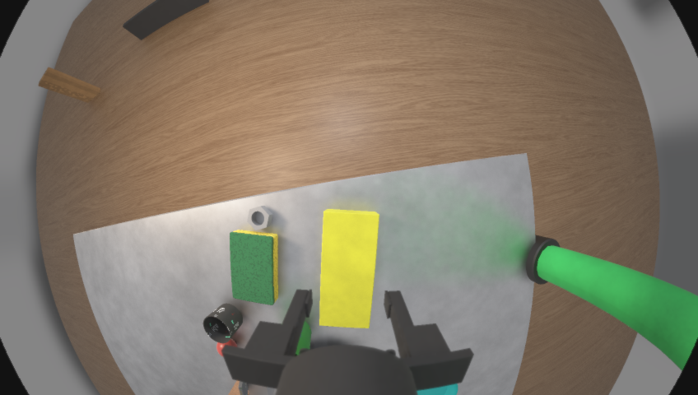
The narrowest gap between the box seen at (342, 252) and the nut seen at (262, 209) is 0.08 m.
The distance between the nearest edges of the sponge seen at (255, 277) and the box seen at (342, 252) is 0.07 m.
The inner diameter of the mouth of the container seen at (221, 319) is 0.05 m.
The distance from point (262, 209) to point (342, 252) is 0.13 m.
